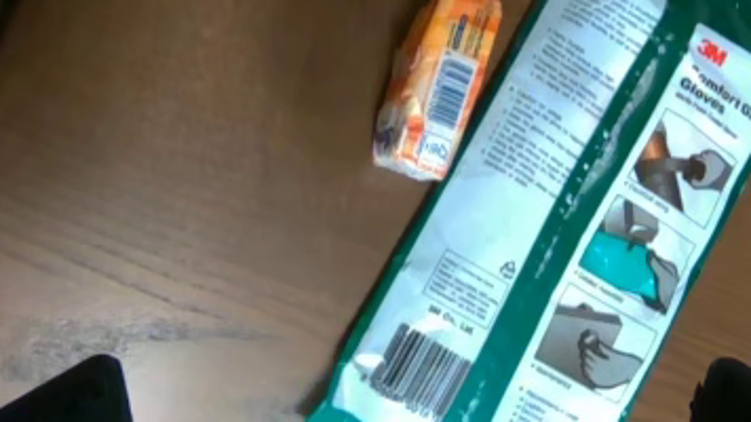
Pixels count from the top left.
How much lateral travel brings the tool tip in line with the package at (511, 330)?
right: 4.9 centimetres
From the fingertips, how far forward (along the gripper axis) is the package at (511, 330)?
17.2 centimetres
